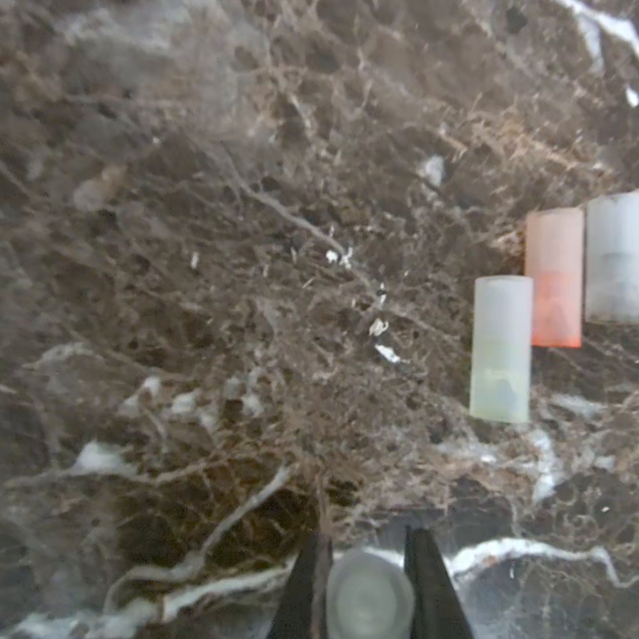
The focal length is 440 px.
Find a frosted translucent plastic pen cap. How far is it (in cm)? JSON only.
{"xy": [504, 295], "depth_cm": 11.7}
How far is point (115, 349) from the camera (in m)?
0.10
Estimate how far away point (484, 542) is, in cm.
12.2
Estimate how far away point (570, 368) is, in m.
0.14
